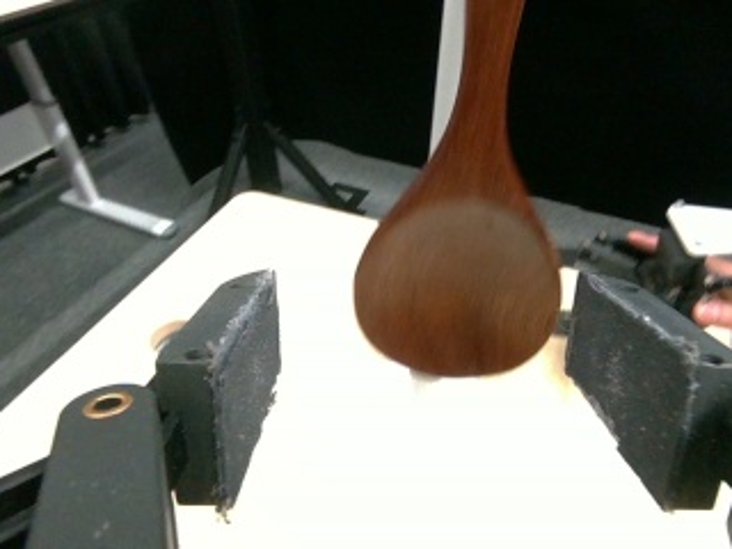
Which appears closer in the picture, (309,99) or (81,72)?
(309,99)

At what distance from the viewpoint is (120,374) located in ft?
1.547

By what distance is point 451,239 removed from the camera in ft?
0.553

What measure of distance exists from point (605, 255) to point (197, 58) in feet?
4.961

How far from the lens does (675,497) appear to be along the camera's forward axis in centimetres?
7.4

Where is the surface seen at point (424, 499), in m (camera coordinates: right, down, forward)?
(0.043, 0.166, 0.364)

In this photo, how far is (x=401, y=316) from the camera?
0.615ft

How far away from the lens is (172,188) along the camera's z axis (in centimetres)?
203.7

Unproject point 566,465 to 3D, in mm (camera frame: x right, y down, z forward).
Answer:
(161, 153, 391)

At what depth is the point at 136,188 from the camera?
2044 millimetres

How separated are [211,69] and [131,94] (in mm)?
1060

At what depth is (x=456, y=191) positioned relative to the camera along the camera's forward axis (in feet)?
0.530

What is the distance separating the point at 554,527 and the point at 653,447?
1.097 ft

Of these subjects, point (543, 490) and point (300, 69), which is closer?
point (543, 490)

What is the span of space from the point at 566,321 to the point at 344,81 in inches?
55.36

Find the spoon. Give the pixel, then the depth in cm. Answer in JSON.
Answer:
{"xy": [456, 275], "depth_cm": 17.4}

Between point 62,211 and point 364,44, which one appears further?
point 62,211

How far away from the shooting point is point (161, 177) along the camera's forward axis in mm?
2108
